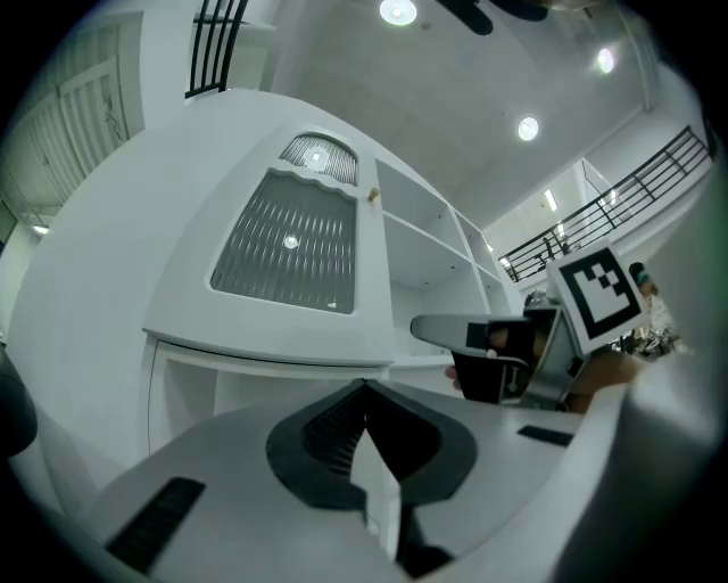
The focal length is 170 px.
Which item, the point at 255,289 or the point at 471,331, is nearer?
the point at 471,331

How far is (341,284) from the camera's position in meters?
0.236

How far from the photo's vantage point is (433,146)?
2.846 meters

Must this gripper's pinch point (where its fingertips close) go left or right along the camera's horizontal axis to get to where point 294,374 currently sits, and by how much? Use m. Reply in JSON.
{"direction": "left", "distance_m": 0.087}

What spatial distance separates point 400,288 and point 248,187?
563mm

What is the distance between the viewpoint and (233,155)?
52.9cm

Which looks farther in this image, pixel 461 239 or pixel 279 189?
pixel 461 239

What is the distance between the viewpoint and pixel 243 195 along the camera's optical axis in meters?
0.208

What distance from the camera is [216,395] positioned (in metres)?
0.271

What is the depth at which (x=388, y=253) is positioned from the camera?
0.499 metres

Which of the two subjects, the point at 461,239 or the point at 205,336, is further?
the point at 461,239

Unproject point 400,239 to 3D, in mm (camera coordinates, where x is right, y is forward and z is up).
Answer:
(101, 447, 145)

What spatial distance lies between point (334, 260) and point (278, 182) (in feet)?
0.593

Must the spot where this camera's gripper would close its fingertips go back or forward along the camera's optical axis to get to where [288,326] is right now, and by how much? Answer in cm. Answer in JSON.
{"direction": "forward", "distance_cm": 6.8}

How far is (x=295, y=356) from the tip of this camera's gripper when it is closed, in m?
0.101

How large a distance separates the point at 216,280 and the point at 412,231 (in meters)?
0.416

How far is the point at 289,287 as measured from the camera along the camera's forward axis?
201 mm

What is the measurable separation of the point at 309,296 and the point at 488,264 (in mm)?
856

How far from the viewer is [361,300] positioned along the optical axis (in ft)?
0.768

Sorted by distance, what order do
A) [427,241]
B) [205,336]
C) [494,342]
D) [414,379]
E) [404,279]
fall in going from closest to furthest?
[494,342], [205,336], [427,241], [414,379], [404,279]

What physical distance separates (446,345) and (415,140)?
4.306m

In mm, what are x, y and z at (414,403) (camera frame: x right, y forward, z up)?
(24, 70, -51)

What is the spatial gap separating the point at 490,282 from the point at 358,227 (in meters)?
0.673

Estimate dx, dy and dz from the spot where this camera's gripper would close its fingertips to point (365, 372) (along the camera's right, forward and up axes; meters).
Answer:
(-0.005, 0.103, -0.051)

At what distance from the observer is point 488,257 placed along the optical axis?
72.4 centimetres

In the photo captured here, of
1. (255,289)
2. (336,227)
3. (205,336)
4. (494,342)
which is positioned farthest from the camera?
(336,227)

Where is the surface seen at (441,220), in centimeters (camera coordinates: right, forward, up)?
(34.3, 68.0, 32.0)
